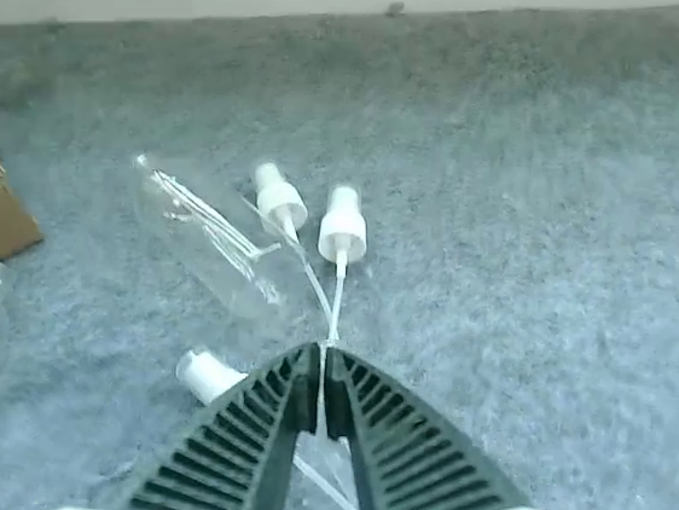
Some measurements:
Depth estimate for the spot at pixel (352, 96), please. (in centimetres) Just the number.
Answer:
34.5
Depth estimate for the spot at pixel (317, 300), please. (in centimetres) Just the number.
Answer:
25.3
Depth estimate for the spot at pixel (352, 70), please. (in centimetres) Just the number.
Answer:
36.1
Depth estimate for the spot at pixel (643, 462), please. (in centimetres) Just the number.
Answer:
19.8
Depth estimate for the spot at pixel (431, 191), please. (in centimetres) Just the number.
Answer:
29.0
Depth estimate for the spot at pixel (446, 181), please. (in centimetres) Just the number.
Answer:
29.4
